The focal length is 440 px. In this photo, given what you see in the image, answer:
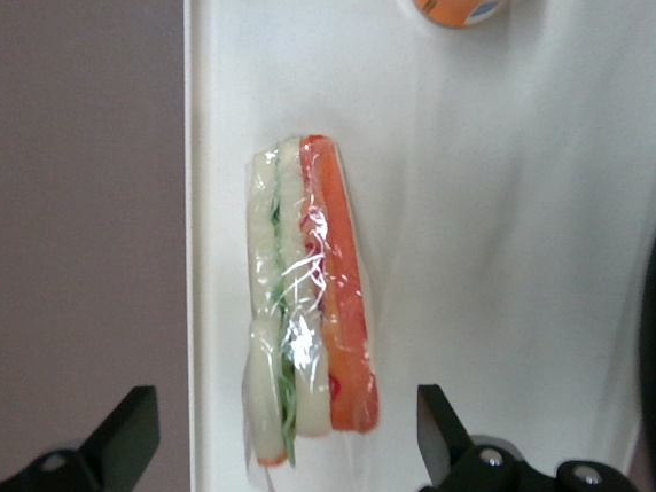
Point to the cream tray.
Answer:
(486, 213)

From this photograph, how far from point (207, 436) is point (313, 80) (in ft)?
0.719

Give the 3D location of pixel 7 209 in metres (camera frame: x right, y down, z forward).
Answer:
(-0.177, -0.020, 0.238)

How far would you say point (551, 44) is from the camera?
217 millimetres

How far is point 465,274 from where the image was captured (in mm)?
248

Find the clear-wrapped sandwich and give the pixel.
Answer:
(309, 302)

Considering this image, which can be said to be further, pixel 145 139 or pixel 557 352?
pixel 557 352

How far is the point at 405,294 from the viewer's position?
0.251 meters

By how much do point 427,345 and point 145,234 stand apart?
0.172 metres

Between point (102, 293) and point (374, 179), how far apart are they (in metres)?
0.167

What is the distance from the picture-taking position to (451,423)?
11.3 centimetres

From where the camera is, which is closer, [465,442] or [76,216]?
[465,442]

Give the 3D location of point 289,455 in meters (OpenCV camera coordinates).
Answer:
(-0.014, 0.076, 0.161)

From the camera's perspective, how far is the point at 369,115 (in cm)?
22.6

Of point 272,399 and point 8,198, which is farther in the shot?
point 8,198

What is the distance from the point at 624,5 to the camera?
0.213 metres

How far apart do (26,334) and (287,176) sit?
0.186 meters

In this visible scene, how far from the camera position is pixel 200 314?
9.96 inches

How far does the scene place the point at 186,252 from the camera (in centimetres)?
24.5
